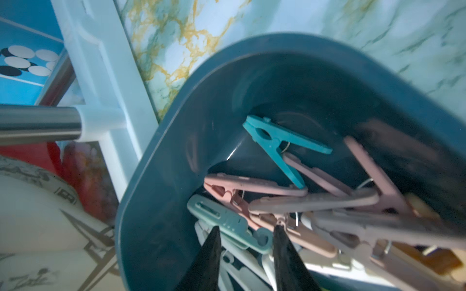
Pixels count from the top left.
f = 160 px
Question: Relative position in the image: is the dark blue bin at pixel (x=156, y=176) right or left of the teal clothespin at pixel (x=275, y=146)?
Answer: left

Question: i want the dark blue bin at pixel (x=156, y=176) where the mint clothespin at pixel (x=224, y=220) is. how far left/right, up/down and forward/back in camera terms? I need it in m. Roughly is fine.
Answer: right: 0.03 meters, then down: 0.03 meters, then forward: 0.03 meters

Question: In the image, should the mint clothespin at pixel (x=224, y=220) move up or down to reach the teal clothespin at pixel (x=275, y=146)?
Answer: up

